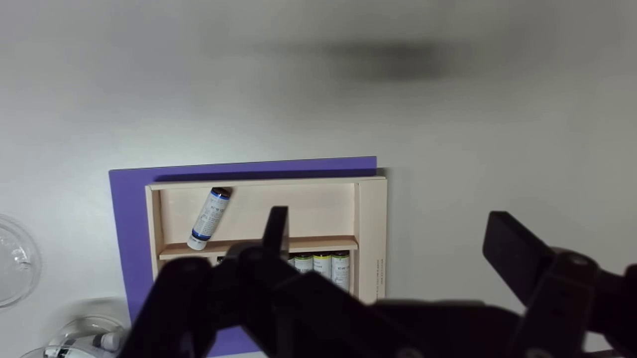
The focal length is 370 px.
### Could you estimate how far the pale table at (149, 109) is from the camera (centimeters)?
The camera is 43.1cm from the pale table at (149, 109).

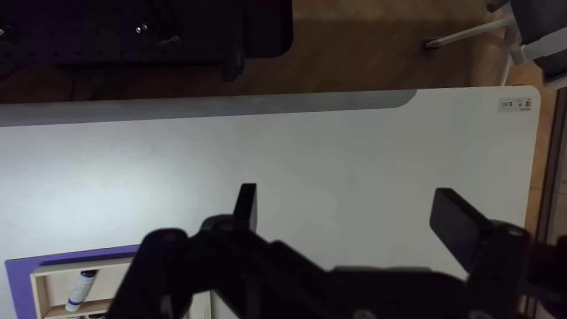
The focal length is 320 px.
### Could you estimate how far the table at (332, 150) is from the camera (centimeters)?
The camera is 64.9cm from the table at (332, 150).

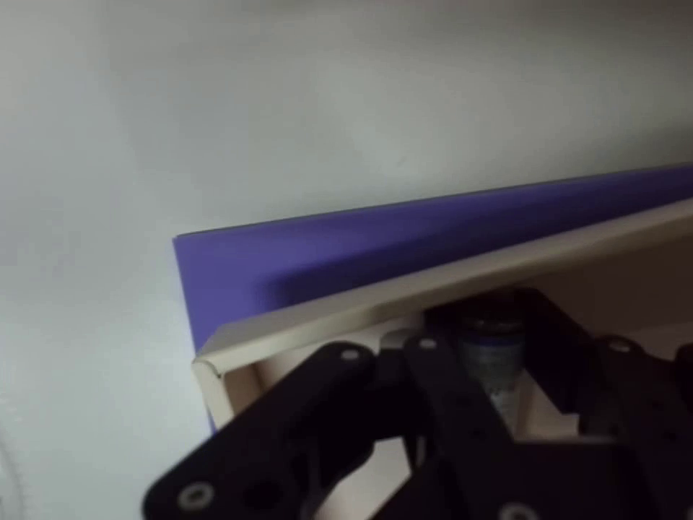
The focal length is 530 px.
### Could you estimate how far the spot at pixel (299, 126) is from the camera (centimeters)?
The camera is 19.8cm from the spot at pixel (299, 126).

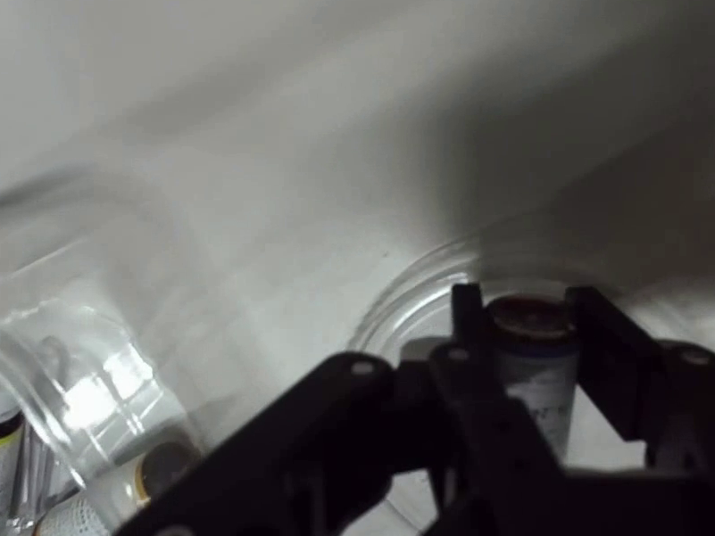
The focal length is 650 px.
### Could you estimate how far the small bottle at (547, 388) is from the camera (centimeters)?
The camera is 14.6cm from the small bottle at (547, 388).

